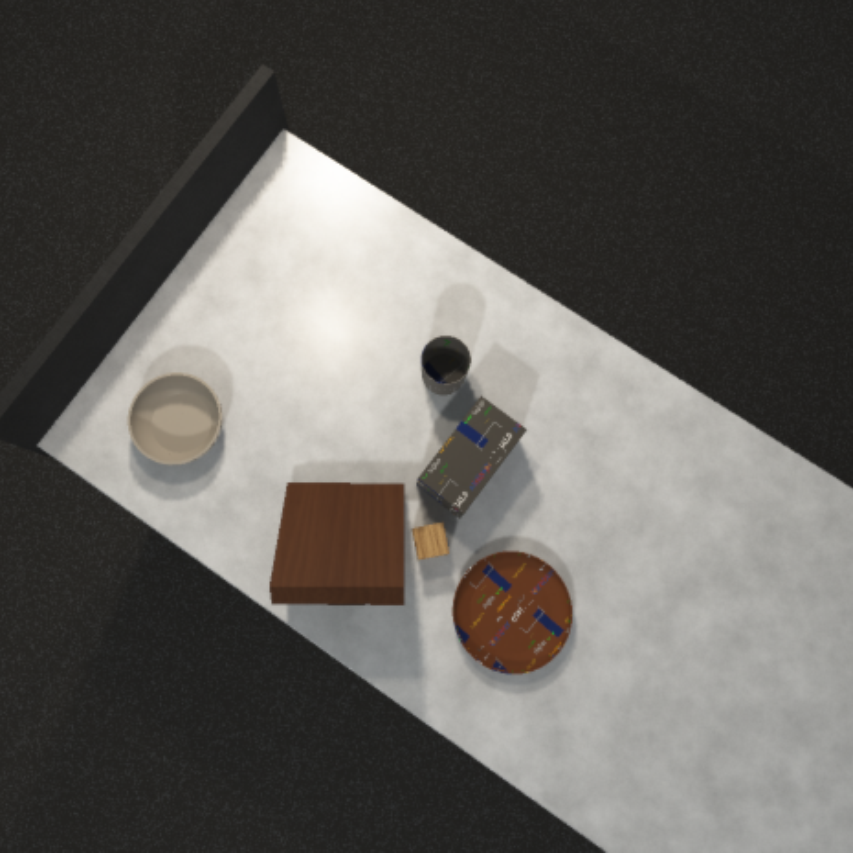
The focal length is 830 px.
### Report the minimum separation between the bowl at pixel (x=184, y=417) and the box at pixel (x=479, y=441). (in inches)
11

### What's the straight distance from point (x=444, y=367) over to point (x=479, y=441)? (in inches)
6

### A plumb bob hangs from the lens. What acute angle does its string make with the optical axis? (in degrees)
11

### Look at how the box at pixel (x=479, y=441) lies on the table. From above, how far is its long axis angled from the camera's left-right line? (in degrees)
53

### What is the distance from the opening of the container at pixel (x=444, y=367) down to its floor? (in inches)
3

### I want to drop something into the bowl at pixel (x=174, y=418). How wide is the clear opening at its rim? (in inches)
5

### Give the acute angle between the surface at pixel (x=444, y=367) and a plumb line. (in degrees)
89

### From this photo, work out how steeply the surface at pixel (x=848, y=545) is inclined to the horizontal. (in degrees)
0

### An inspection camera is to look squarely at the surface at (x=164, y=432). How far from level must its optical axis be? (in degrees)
89

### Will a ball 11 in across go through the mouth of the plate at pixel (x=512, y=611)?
No

